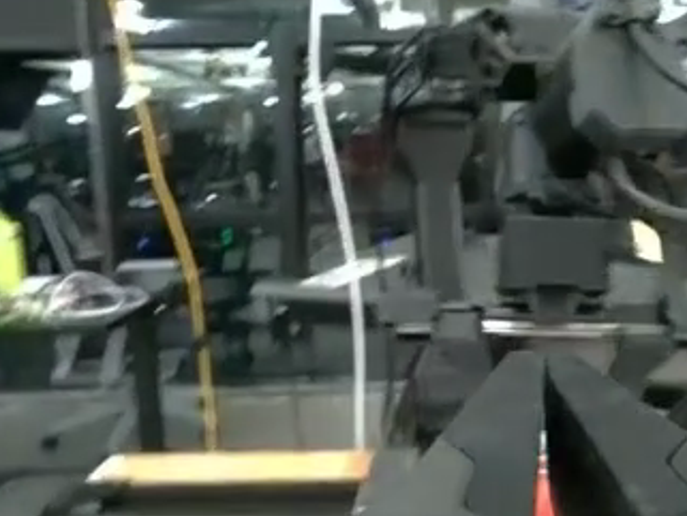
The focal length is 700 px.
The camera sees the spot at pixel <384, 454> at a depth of 2.4 ft.
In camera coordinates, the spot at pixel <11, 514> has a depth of 8.1 ft.
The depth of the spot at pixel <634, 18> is 1.0 ft.
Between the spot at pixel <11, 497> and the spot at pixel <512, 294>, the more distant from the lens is the spot at pixel <11, 497>.
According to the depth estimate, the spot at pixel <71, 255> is 8.6 ft from the camera.
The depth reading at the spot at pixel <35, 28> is 10.2 ft.
